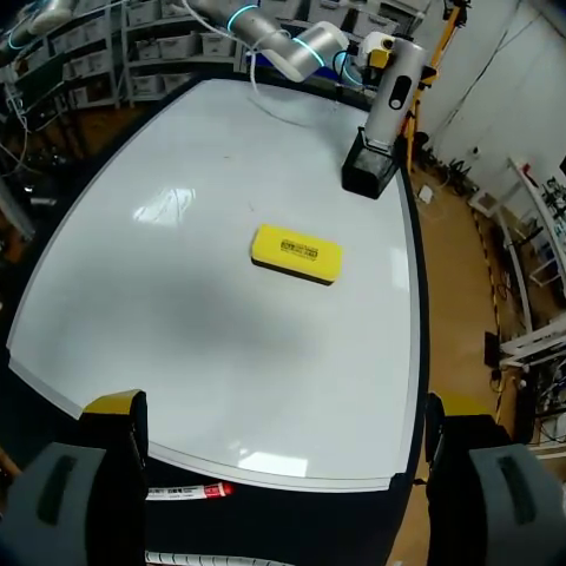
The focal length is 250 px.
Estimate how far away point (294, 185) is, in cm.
38.3
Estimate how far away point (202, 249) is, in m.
0.304
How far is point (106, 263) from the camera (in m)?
0.269
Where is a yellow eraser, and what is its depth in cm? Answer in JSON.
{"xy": [289, 252], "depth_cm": 29.5}
